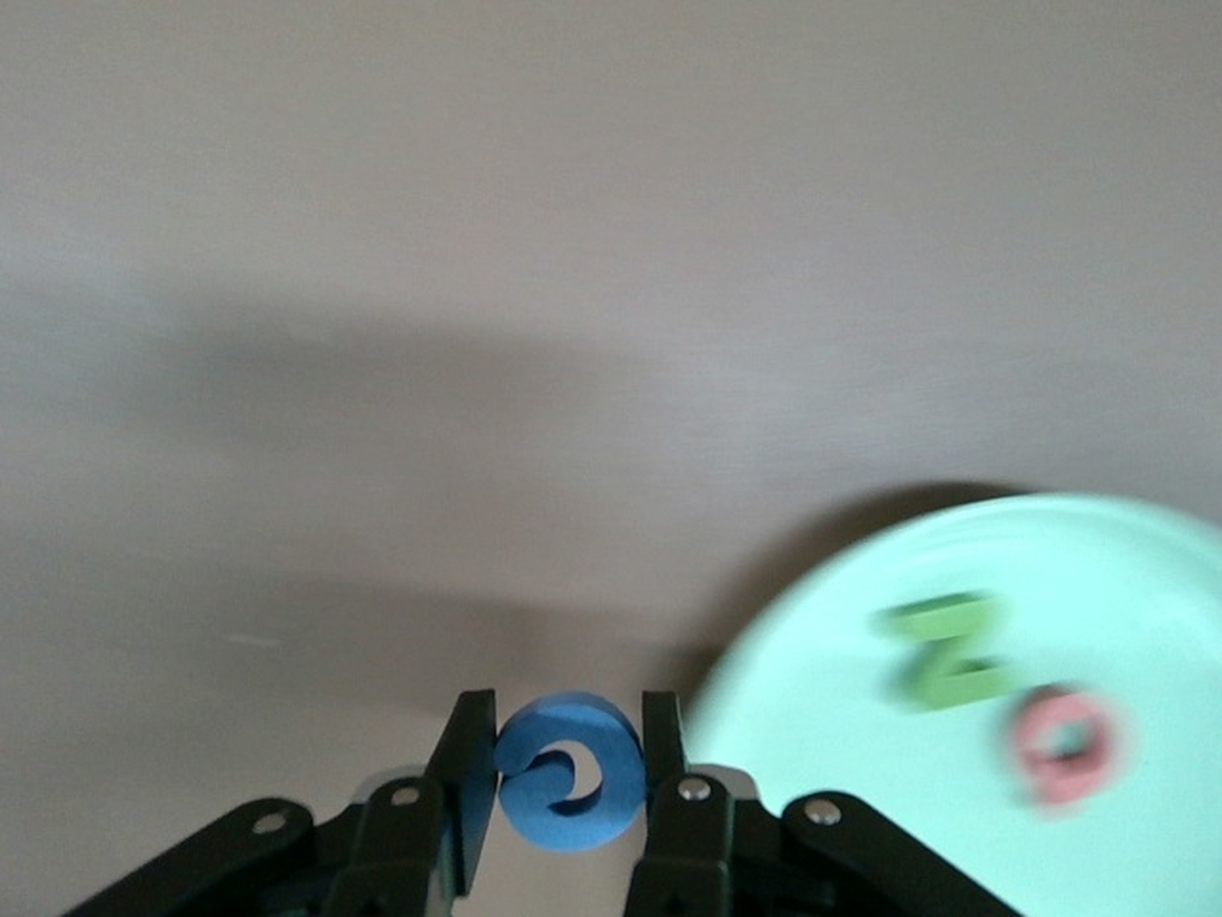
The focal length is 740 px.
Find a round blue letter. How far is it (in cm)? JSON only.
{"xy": [568, 772], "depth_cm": 14.4}
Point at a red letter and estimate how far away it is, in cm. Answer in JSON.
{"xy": [1058, 744], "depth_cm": 21.8}
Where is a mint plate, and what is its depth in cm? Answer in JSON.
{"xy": [1146, 593], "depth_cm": 21.0}
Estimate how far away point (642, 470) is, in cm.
20.9
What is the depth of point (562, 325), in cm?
20.4
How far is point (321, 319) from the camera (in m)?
0.199
